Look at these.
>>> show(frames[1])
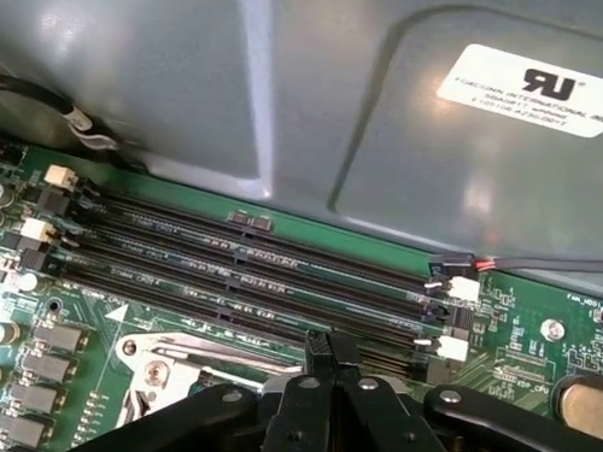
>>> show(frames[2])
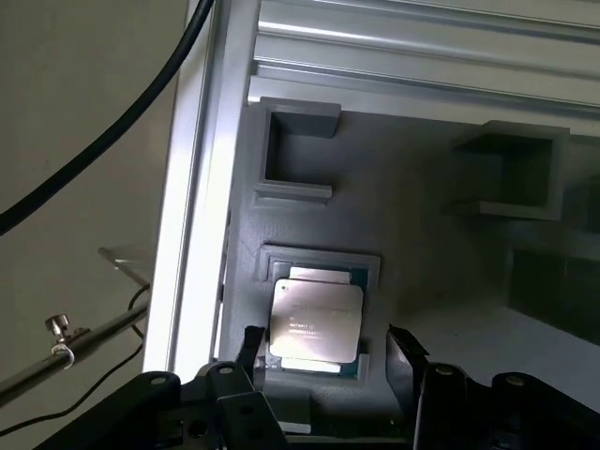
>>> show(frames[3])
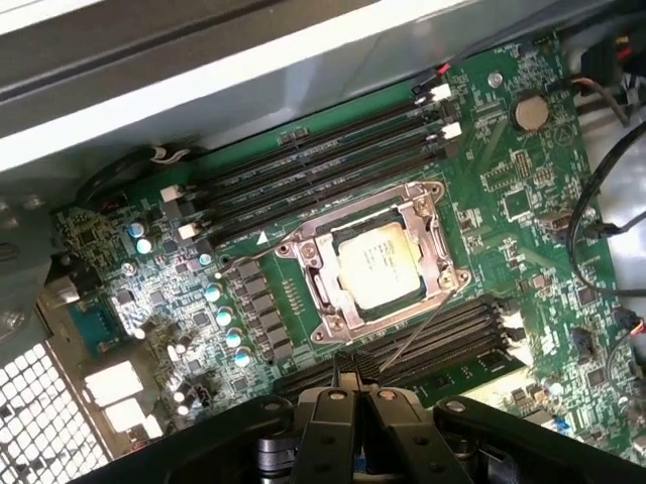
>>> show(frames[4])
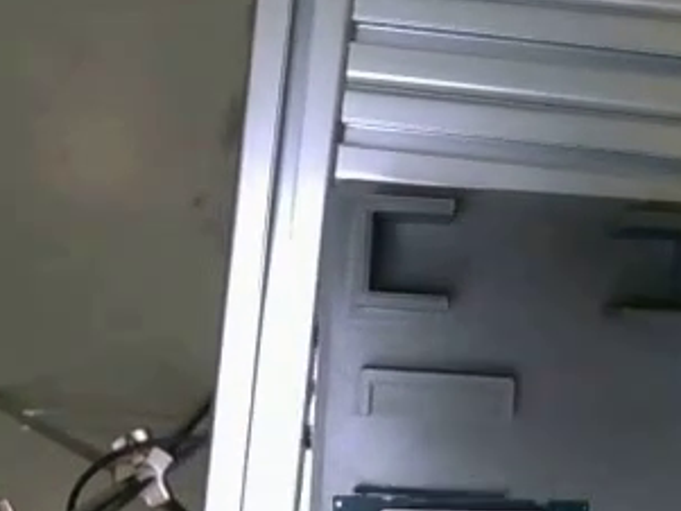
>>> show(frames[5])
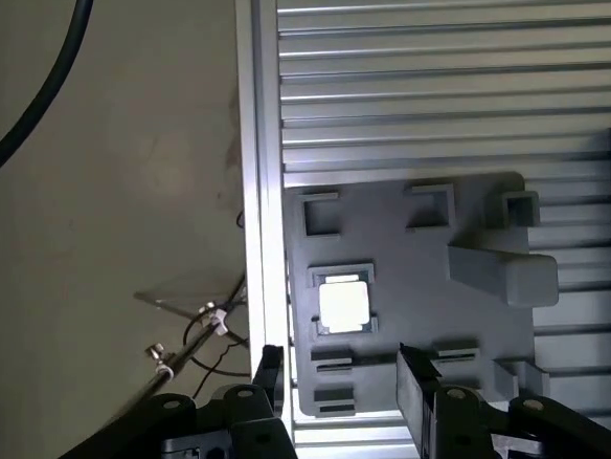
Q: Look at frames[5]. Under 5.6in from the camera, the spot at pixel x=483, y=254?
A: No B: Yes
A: A: No
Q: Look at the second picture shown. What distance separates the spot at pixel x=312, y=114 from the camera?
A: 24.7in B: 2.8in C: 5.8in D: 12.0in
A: C: 5.8in
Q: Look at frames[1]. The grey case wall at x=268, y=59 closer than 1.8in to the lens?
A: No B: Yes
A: A: No
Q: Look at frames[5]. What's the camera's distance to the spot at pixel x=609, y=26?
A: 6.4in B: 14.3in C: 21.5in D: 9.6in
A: B: 14.3in
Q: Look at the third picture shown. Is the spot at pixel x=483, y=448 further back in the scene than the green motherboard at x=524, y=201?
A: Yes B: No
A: B: No
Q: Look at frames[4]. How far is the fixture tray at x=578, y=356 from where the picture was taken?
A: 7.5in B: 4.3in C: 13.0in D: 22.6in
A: C: 13.0in
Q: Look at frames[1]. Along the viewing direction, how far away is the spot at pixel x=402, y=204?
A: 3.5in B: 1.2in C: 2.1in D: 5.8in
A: D: 5.8in
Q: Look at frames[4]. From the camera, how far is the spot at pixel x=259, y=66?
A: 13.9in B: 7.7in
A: A: 13.9in
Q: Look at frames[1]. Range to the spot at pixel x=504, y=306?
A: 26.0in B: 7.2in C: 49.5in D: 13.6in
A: B: 7.2in
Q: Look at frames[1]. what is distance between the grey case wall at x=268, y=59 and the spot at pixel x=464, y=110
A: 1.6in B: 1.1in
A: A: 1.6in
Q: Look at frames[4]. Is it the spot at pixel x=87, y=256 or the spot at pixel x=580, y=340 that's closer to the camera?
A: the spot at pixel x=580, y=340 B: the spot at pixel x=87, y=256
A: A: the spot at pixel x=580, y=340
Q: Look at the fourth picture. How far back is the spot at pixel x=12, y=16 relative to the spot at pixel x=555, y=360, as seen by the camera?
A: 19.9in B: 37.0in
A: B: 37.0in
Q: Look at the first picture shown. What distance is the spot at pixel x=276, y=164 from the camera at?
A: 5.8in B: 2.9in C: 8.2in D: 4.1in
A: A: 5.8in
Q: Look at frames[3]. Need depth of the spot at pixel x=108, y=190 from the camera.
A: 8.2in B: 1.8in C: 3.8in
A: A: 8.2in
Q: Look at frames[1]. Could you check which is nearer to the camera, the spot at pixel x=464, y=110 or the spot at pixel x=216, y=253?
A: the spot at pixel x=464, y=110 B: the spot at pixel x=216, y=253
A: A: the spot at pixel x=464, y=110
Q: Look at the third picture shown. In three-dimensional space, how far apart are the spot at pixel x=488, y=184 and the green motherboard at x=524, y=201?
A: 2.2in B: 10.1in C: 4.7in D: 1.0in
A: D: 1.0in
